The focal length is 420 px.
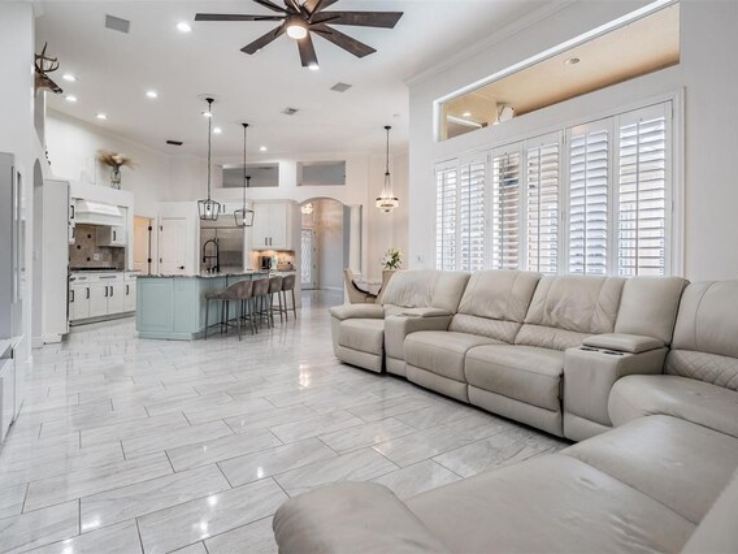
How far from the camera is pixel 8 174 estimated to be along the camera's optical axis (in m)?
2.99

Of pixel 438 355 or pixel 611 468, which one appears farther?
pixel 438 355

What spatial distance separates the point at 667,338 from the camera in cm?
271

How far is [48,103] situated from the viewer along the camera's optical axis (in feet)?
24.2

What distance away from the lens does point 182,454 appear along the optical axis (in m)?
2.56

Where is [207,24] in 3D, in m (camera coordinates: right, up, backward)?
(-1.79, 2.80, -4.73)

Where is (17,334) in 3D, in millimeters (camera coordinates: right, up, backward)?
(-2668, -439, -3253)

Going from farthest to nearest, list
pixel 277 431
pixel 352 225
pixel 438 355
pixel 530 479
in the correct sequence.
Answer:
pixel 352 225, pixel 438 355, pixel 277 431, pixel 530 479

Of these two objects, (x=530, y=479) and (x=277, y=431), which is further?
(x=277, y=431)

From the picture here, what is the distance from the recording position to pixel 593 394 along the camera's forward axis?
8.23 ft

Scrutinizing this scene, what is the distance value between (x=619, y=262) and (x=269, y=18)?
371cm

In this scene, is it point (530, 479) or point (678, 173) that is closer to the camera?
point (530, 479)

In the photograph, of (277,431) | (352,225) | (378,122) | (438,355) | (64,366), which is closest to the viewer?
(277,431)

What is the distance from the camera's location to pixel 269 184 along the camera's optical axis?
1216 cm

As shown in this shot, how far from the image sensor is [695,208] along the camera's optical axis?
3.16 m

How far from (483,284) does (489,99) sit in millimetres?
2432

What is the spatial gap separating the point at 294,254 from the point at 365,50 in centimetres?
663

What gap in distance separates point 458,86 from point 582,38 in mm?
1593

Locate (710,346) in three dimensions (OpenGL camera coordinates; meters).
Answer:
(2.02, -0.41, -2.49)

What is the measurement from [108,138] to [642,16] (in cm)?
931

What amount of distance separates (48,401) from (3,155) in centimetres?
192

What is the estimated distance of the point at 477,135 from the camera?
503cm

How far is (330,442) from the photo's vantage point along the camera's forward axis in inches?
107
